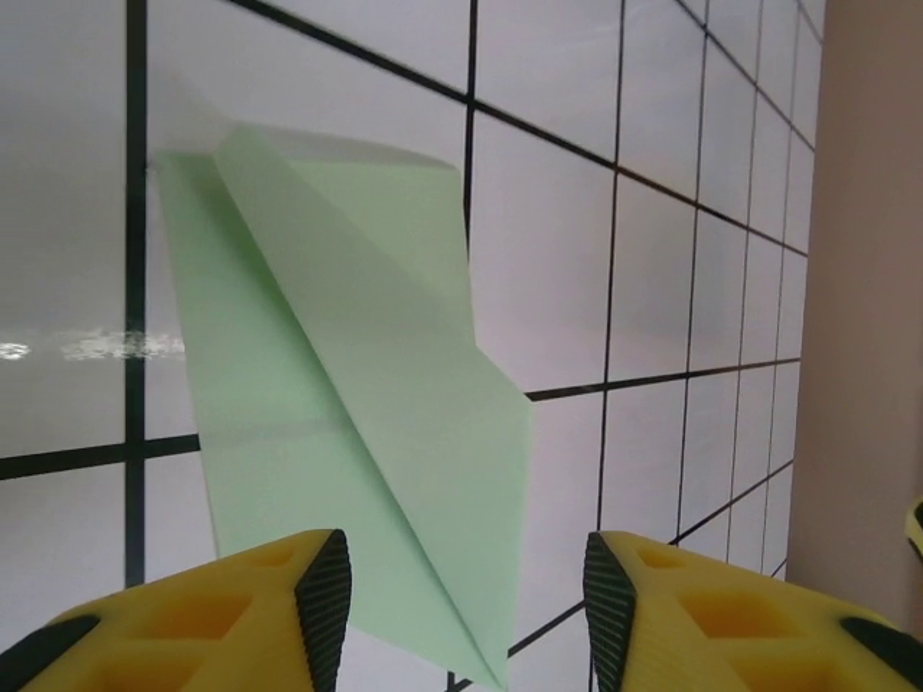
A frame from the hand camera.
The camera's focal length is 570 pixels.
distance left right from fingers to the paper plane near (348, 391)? Left by 3.2 centimeters
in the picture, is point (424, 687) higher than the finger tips No
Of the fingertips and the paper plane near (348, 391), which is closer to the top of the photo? The paper plane near (348, 391)
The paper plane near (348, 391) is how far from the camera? 15.7 centimeters
